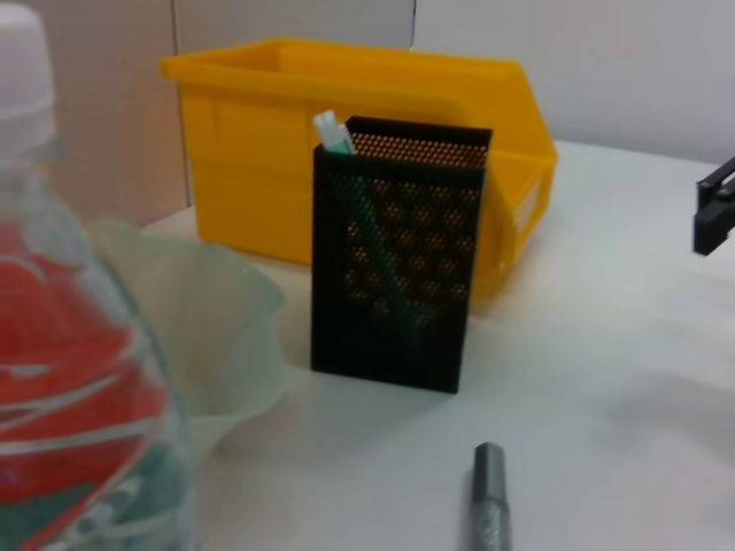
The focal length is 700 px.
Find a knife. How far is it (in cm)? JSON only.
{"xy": [487, 505], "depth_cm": 24.4}
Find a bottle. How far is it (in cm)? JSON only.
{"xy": [70, 380], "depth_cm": 10.0}
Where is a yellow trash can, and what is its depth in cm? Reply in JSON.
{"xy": [253, 149], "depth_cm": 41.8}
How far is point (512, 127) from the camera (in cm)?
47.4
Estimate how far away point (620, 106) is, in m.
0.764
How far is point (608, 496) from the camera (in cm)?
27.0
